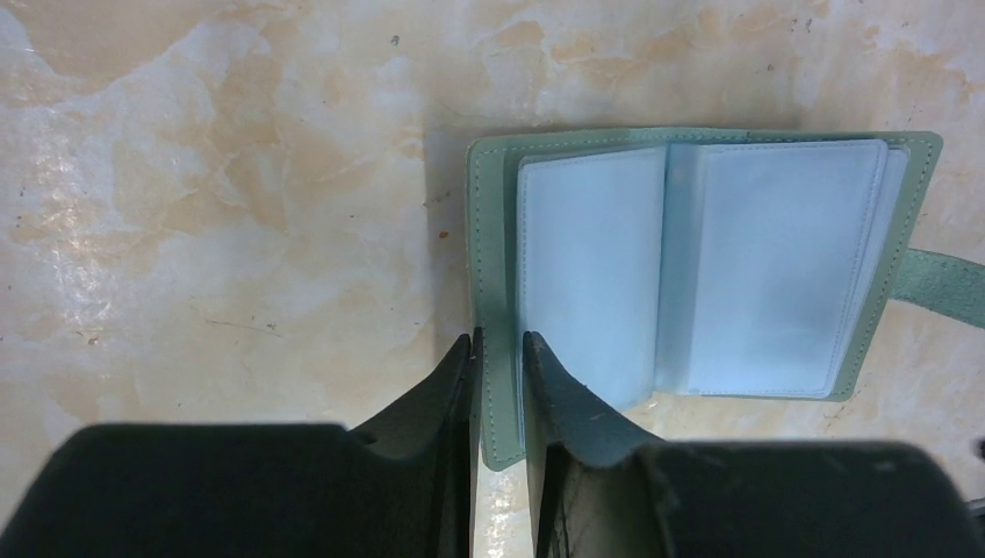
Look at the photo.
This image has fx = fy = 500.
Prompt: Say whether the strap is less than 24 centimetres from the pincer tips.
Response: yes

